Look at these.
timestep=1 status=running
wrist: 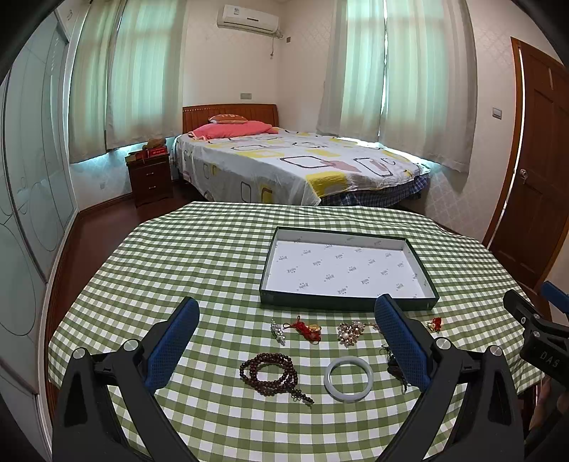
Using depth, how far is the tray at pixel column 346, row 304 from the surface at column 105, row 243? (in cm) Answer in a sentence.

It comes to 182.6 centimeters.

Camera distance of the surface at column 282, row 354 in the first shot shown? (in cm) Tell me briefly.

Estimated at 28.1 centimeters.

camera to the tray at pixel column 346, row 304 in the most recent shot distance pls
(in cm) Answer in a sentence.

Its depth is about 34.2 centimeters.

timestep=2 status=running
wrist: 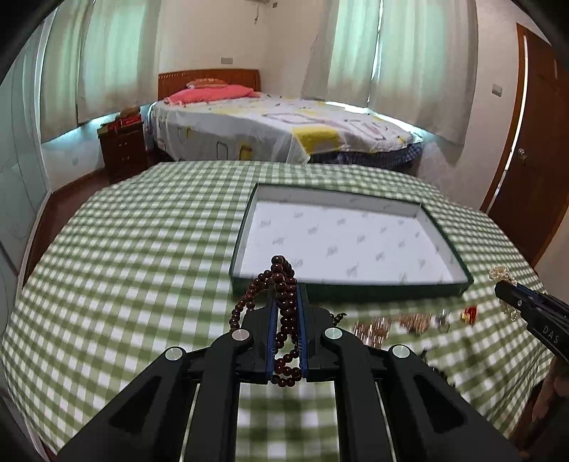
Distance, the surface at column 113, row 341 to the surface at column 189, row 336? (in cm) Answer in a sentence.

The distance is about 9.5 centimeters.

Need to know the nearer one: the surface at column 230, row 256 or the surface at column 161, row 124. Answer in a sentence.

The surface at column 230, row 256 is closer.

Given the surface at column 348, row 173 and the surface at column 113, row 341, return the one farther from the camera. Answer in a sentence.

The surface at column 348, row 173 is more distant.

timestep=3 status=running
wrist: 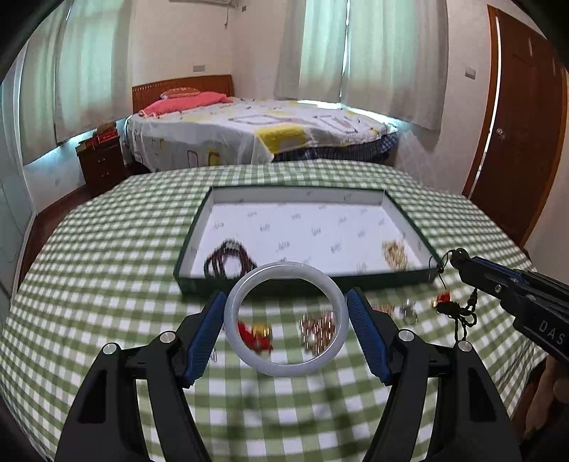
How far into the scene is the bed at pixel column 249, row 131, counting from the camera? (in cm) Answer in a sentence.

That's 61.3 centimeters.

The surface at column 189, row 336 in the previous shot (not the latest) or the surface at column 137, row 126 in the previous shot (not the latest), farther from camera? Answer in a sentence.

The farther one is the surface at column 137, row 126 in the previous shot (not the latest).

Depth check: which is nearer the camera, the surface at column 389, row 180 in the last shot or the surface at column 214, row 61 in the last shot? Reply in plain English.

Going with the surface at column 389, row 180 in the last shot.

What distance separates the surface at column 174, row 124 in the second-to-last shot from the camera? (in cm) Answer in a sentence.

I'd say 121.6 centimeters.

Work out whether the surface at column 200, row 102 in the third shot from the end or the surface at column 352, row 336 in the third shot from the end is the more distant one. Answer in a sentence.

The surface at column 200, row 102 in the third shot from the end is farther.

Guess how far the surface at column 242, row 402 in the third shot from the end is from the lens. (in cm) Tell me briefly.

Somewhere near 21.3 centimeters.

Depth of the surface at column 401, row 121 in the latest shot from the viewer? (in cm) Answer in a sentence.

The depth is 143.9 centimeters.

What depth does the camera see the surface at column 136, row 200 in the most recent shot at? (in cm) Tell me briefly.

Looks like 39.6 centimeters.

